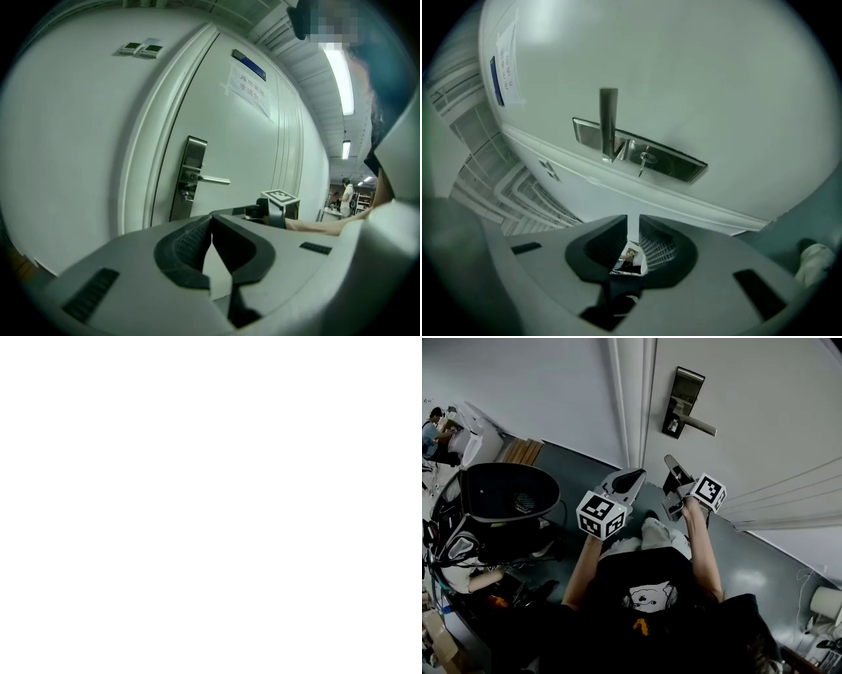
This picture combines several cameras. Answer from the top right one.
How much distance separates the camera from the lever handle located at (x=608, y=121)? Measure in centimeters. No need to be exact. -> 13 centimeters
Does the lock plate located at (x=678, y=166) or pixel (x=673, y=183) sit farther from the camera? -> Pixel (x=673, y=183)
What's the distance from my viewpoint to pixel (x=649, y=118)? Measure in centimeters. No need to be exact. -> 17 centimeters
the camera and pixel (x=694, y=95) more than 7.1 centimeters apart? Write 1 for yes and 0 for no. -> 1
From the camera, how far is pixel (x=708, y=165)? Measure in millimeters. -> 194 millimeters
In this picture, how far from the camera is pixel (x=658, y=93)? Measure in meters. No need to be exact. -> 0.14 meters
